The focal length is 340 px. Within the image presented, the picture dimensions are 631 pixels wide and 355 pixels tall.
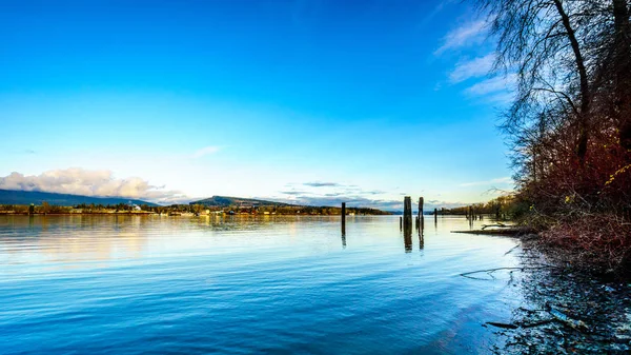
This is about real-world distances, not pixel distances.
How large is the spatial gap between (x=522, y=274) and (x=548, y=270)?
3.18 ft

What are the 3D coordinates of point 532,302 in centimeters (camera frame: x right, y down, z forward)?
(488, 281, 758)

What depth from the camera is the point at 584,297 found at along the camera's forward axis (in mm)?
7492

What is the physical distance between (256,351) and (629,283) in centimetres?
918

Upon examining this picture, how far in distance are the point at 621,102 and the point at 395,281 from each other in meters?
7.74

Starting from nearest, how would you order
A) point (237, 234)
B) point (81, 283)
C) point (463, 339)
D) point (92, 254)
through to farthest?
1. point (463, 339)
2. point (81, 283)
3. point (92, 254)
4. point (237, 234)

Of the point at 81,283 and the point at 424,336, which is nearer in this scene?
the point at 424,336

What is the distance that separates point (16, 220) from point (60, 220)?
6.67 metres

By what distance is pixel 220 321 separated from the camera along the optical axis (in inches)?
266

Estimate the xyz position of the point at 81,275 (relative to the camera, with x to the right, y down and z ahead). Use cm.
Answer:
(-829, 347, 1195)

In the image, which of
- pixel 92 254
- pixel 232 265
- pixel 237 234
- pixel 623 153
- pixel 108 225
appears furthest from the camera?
pixel 108 225

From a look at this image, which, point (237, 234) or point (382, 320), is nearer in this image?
point (382, 320)

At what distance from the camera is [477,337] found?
5.78 metres

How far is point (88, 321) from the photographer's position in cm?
682

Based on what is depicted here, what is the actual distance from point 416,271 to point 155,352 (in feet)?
33.7

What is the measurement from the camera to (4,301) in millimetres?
8398

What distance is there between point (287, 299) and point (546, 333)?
5.46 metres

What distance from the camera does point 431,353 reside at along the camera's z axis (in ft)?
17.2

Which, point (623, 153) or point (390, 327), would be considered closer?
point (390, 327)

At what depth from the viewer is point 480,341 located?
5.58 meters

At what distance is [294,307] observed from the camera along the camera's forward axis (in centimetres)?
787

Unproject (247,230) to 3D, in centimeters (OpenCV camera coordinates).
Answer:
(-847, 657, 4209)

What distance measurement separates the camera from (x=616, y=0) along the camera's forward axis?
7.53 m
